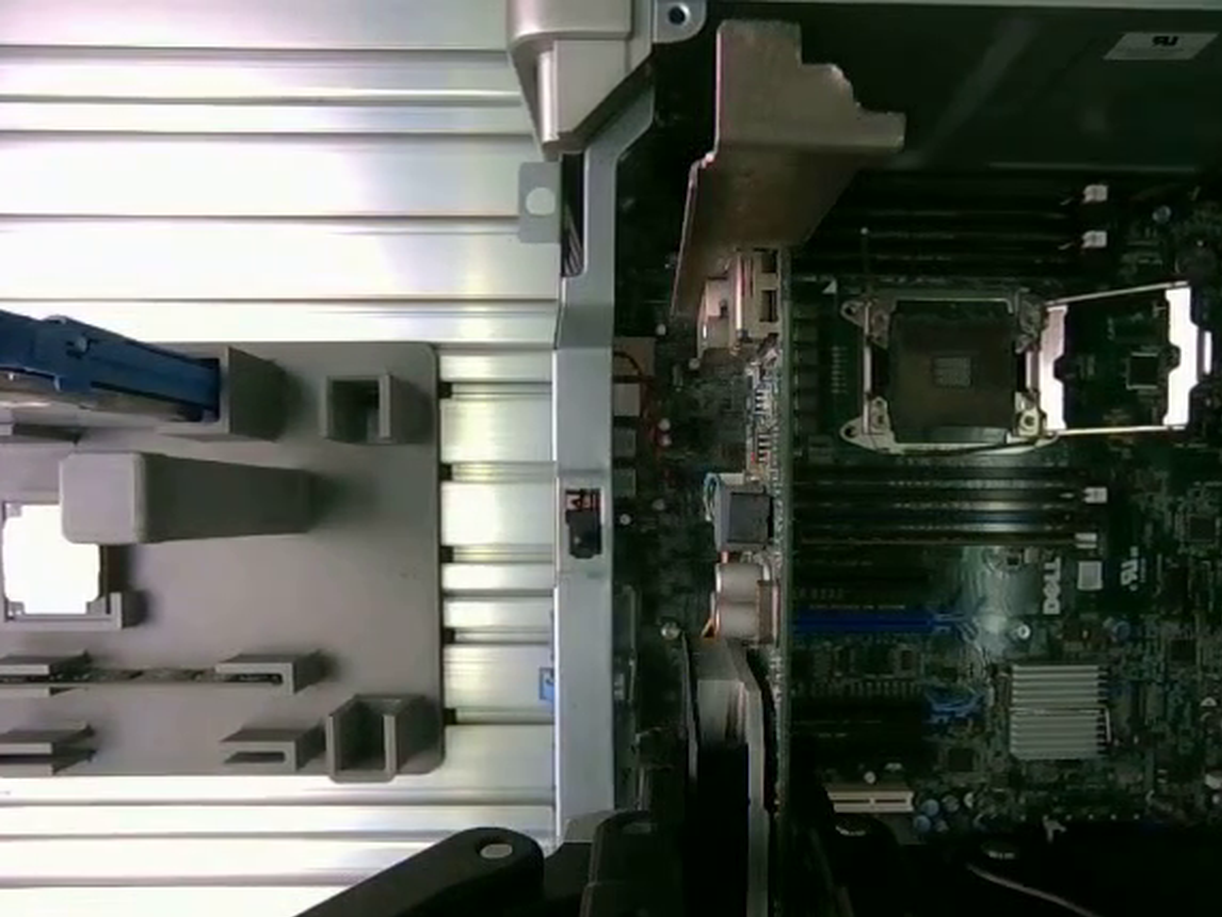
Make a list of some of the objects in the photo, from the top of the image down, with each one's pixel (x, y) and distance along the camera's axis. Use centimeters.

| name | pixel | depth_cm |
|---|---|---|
| black RAM slot | [941, 235] | 38.6 |
| black RAM slot | [845, 261] | 38.5 |
| blue plastic part | [75, 361] | 27.4 |
| black RAM slot | [860, 474] | 38.8 |
| black RAM slot | [811, 493] | 38.7 |
| black RAM slot | [851, 510] | 38.8 |
| black RAM slot | [881, 527] | 38.9 |
| black RAM slot | [935, 536] | 38.9 |
| gray plastic tray | [282, 585] | 40.1 |
| blue plastic part | [809, 621] | 38.9 |
| blue plastic part | [945, 709] | 39.0 |
| silver heatsink | [1056, 711] | 38.9 |

